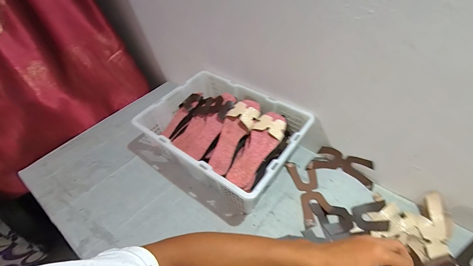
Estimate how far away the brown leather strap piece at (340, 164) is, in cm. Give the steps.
Endpoints: (308, 164), (373, 185)
Actual span ≈ 21.2 cm
Span in pixels = √((373 − 308)² + (185 − 164)²) = 68 px
Focal length ≈ 230 px
Depth = focal length × actual span ÷ span in pixels = 230 × 21.2 ÷ 68 = 71.7 cm
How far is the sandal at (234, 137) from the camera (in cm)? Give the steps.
Endpoints: (254, 101), (213, 171)
Actual span ≈ 23.6 cm
Span in pixels = √((254 − 213)² + (171 − 101)²) = 81 px
Depth = focal length × actual span ÷ span in pixels = 230 × 23.6 ÷ 81 = 67.0 cm
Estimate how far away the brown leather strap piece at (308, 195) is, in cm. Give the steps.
Endpoints: (290, 162), (311, 227)
Actual span ≈ 21.0 cm
Span in pixels = √((311 − 290)² + (227 − 162)²) = 68 px
Depth = focal length × actual span ÷ span in pixels = 230 × 21.0 ÷ 68 = 71.0 cm
